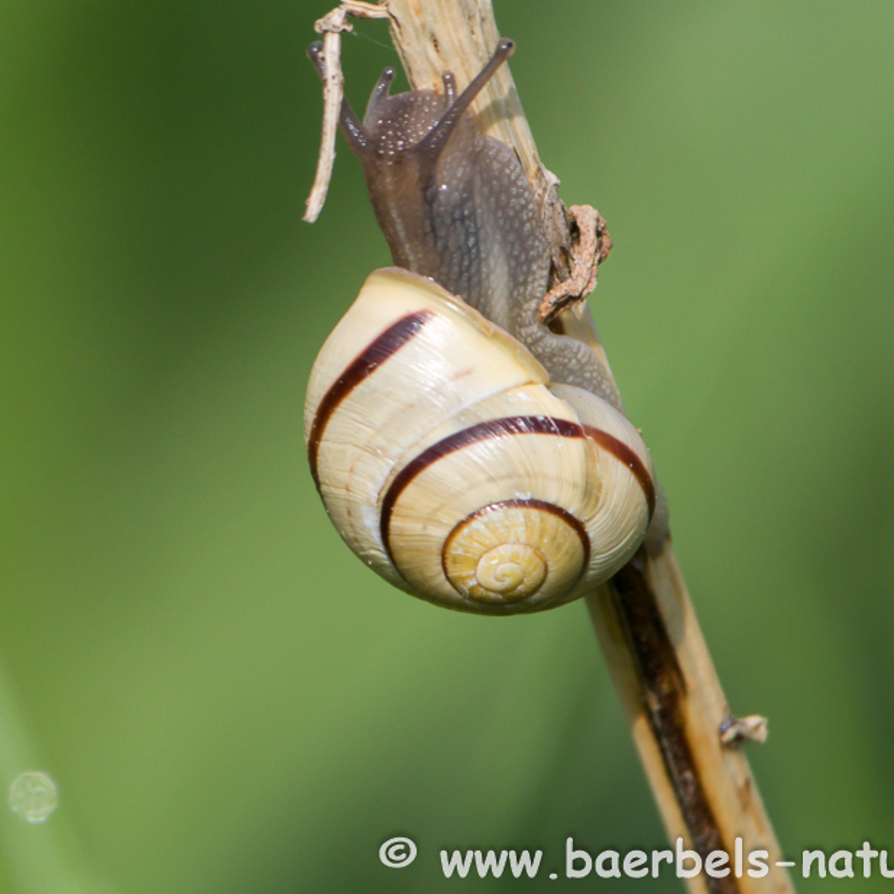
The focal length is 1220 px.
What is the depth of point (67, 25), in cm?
8.5
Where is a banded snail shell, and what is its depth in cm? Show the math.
Position in the image: (469, 457)
Opposite edges: (326, 342), (611, 573)
Size in pixels = √((611 − 326)² + (573 − 342)²) = 367 px
Real size ≈ 1.9 cm
Depth = focal length × real size ÷ size in pixels = 1220 × 1.9 ÷ 367 = 6.3 cm
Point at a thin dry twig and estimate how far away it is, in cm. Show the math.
Position in the image: (331, 88)
Opposite edges: (311, 219), (347, 0)
Size in pixels = √((347 − 311)² + (219 − 0)²) = 222 px
Real size ≈ 1.1 cm
Depth = focal length × real size ÷ size in pixels = 1220 × 1.1 ÷ 222 = 6.0 cm
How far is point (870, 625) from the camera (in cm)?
8.9
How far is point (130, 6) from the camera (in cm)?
8.7
